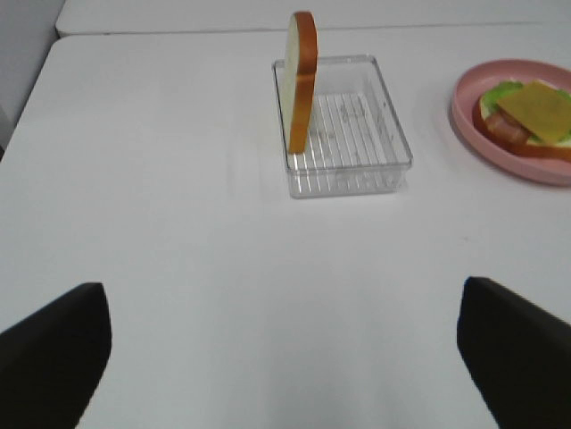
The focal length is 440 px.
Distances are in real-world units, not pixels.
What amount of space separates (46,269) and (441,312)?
14.71 inches

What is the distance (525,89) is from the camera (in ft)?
1.833

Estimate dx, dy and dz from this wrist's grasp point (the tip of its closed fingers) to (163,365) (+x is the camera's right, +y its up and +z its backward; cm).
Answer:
(-10.0, -11.1, -25.1)

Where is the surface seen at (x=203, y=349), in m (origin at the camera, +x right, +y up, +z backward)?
(-0.069, -0.132, -0.381)

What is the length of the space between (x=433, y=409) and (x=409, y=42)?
1.731 feet

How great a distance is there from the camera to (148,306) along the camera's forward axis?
1.327 feet

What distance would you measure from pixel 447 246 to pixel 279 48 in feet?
1.271

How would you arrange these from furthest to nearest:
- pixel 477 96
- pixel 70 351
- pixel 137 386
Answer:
1. pixel 477 96
2. pixel 137 386
3. pixel 70 351

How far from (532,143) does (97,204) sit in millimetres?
490

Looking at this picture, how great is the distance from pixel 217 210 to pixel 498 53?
0.496m

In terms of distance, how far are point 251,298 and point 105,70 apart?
409 millimetres

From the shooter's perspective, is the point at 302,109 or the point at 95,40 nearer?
the point at 302,109

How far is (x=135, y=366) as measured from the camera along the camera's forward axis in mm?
371

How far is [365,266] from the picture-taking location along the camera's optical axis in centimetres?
43.5

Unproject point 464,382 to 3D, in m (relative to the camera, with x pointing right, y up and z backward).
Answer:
(0.150, -0.155, -0.369)

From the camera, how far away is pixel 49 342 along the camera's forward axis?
92mm

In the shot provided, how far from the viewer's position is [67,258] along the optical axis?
433 millimetres

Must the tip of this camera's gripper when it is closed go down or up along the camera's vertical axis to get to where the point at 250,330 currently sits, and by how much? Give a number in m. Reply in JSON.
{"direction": "down", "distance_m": 0.088}

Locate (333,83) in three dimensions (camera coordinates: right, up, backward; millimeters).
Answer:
(67, 150, -594)

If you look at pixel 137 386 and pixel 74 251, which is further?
pixel 74 251

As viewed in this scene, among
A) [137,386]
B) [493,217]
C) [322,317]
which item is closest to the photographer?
[137,386]

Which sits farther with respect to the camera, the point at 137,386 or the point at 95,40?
the point at 95,40

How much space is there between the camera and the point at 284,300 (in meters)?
0.410

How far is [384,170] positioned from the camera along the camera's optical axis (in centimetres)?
46.4

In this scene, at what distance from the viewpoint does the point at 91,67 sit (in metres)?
0.626

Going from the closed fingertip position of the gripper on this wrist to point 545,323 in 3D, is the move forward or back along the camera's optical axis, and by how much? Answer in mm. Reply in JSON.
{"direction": "back", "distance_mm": 29}

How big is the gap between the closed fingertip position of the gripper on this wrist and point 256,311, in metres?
0.293
